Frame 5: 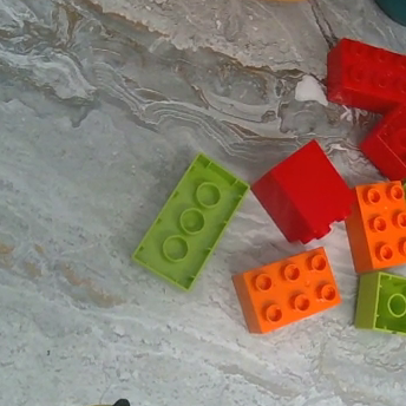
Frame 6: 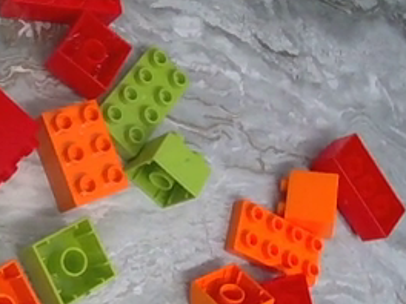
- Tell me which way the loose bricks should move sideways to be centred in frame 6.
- Right.
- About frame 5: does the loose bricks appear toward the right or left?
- Right.
